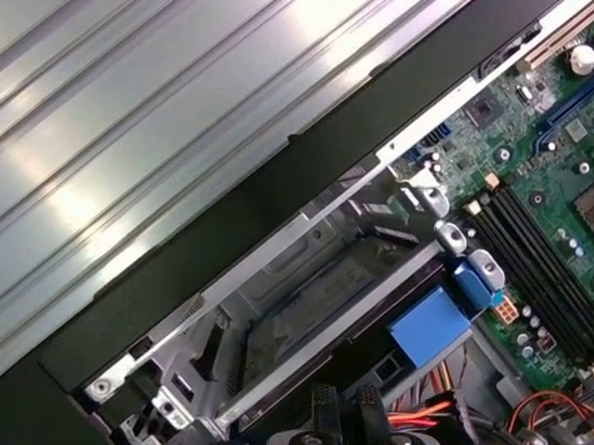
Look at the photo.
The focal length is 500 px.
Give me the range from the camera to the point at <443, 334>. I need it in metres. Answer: Roughly 0.184 m
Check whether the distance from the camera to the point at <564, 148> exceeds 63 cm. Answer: Nope
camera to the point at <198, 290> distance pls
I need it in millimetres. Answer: Roughly 162 mm
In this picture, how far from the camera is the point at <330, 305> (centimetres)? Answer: Roughly 24.3 cm
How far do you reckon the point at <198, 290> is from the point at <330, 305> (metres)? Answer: Roughly 0.096 m
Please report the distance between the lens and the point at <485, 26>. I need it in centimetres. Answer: Roughly 16.4 cm
